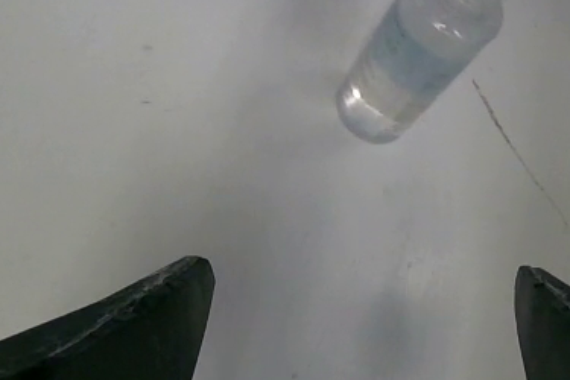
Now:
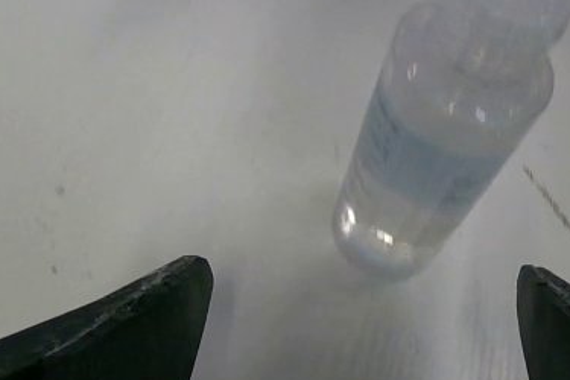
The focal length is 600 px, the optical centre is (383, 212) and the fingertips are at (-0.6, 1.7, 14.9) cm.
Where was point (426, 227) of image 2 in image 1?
[407, 105]
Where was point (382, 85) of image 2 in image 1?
[397, 5]
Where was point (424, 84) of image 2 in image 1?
[426, 9]
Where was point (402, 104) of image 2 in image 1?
[410, 19]
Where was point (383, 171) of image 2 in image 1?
[388, 61]
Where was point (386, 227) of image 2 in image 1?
[378, 104]
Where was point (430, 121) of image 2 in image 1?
[426, 33]
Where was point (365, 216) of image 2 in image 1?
[366, 93]
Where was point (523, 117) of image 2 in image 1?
[481, 40]
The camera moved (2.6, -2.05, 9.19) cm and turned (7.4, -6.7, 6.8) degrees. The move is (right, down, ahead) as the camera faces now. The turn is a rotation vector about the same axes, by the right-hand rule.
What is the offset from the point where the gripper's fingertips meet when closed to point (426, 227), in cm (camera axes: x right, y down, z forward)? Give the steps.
Match in image 1: (407, 105)
Lens distortion: small
Without the rotation = (407, 105) rotated by (-7.4, 6.7, -6.8) degrees = (469, 177)
Parallax in y = 177 - 227 = -50 px
Pixels from centre = 177 - 212 = -35 px
Depth = (focal length × move down - pixels from centre × move ahead) / parallax = (600 × (-2.05) - (-35) × 9.19) / (-50) = (-1230 - (-321.65)) / (-50) = -908.35 / (-50) = 18.2 cm
Right of the camera = (x - centre x) × depth / focal length = (426 - 383) × 18.2 / 600 = 1.3 cm
Down from the camera = (y - centre y) × depth / focal length = (227 - 212) × 18.2 / 600 = 0.5 cm
Offset = (right, down, depth) - fingertips = (1.3, 0.5, 18.2) - (-0.6, 1.7, 14.9) = (1.9, -1.2, 3.3) cm
Is that point where the fingertips would close? no
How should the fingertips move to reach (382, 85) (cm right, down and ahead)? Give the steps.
Match in image 1: (397, 5)
Lens distortion: small
Without the rotation = (397, 5) rotated by (-7.4, 6.7, -6.8) degrees = (446, 83)
Parallax in x = 446 - 382 = 64 px
Pixels from centre = 446 - 383 = 63 px
Depth = (focal length × move right - pixels from centre × move ahead) / parallax = (600 × 2.6 - 63 × 9.19) / 64 = (1560 - 578.97) / 64 = 981.03 / 64 = 15.3 cm
Right of the camera = (x - centre x) × depth / focal length = (382 - 383) × 15.3 / 600 = 0.0 cm
Down from the camera = (y - centre y) × depth / focal length = (85 - 212) × 15.3 / 600 = -3.2 cm
Offset = (right, down, depth) - fingertips = (0.0, -3.2, 15.3) - (-0.6, 1.7, 14.9) = (0.6, -4.9, 0.4) cm
Is that point where the fingertips would close? no
